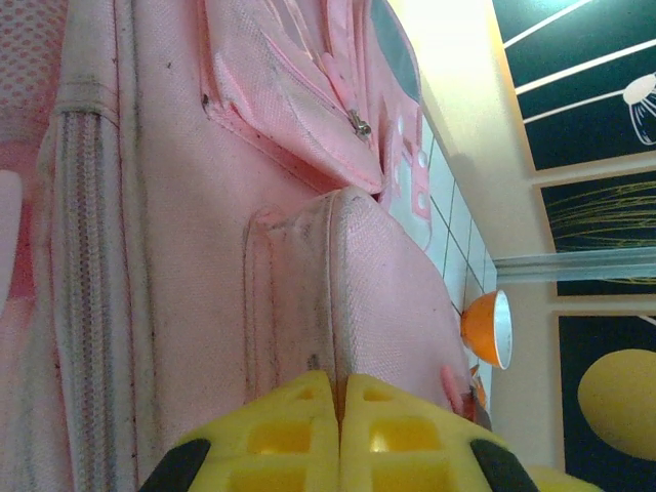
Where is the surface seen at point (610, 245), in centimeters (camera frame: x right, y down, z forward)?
(54.5, -0.5, 76.9)

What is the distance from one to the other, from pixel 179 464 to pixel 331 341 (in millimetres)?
58

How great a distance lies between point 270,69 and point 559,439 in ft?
2.605

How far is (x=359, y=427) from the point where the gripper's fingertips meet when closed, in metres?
0.026

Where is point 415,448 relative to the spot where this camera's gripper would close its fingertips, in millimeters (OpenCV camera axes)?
(14, 1, -22)

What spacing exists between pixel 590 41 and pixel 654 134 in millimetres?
186

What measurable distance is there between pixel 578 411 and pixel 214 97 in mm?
812

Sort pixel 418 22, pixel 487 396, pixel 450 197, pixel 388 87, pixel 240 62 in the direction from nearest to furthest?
1. pixel 240 62
2. pixel 388 87
3. pixel 418 22
4. pixel 450 197
5. pixel 487 396

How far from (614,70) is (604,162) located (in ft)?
0.539

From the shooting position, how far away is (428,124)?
1.973 ft

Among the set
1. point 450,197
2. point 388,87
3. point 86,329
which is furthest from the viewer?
point 450,197

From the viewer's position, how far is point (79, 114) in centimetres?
10.4

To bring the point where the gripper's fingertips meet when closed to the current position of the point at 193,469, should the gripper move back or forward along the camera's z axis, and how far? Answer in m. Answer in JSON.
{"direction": "back", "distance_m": 0.038}

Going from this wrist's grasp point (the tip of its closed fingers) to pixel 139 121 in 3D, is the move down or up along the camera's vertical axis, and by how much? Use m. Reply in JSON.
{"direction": "up", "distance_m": 0.071}

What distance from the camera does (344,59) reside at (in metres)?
0.216

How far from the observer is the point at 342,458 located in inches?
2.39

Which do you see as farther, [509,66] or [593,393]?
[593,393]

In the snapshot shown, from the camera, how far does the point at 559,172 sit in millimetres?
648

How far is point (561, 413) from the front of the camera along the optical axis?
71.0 centimetres

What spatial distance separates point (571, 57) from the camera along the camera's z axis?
1.616 feet

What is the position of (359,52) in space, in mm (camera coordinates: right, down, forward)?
(19, -112, 231)

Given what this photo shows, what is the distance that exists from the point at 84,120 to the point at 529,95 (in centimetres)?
58.3

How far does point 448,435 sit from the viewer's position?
0.214 ft

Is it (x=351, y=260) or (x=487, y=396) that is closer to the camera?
(x=351, y=260)

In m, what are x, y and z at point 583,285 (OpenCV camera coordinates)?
(0.518, 0.075, 0.808)

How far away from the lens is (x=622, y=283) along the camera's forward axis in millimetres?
776

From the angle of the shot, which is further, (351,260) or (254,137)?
(254,137)
